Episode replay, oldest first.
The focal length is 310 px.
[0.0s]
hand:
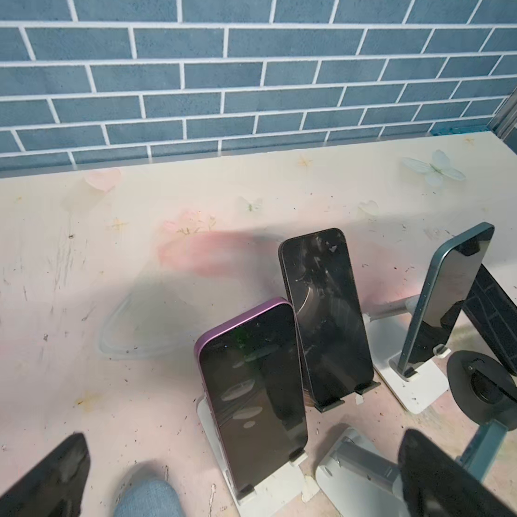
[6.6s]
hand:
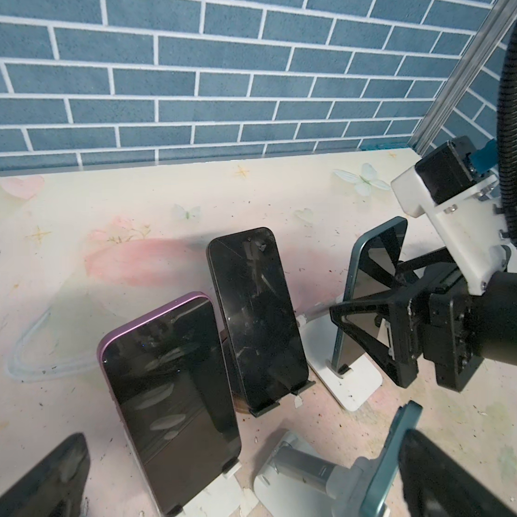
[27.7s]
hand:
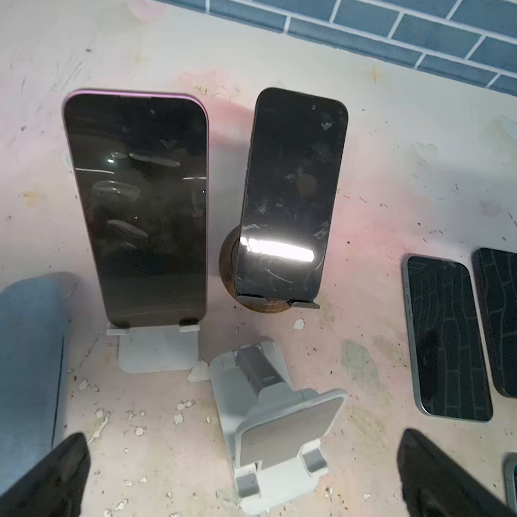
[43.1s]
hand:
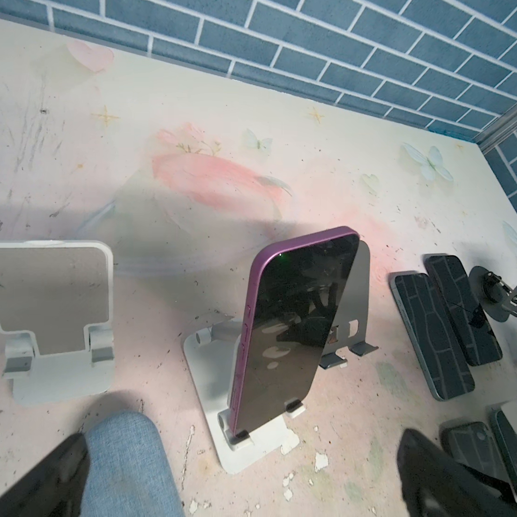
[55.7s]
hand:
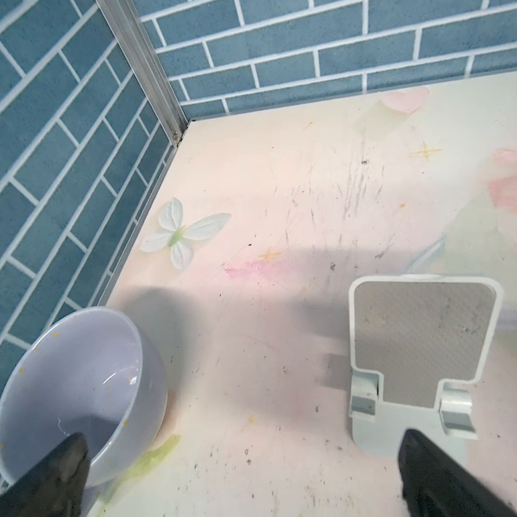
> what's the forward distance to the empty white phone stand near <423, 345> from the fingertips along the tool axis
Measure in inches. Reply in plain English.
Close to 2.7 inches.
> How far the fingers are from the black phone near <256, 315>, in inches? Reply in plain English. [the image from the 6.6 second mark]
The gap is 7.7 inches.
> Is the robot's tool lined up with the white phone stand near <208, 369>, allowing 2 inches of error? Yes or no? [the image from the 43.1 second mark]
no
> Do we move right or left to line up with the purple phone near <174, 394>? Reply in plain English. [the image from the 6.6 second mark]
left
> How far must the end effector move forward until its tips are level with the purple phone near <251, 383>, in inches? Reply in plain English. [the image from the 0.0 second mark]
3.7 inches along the approach axis.
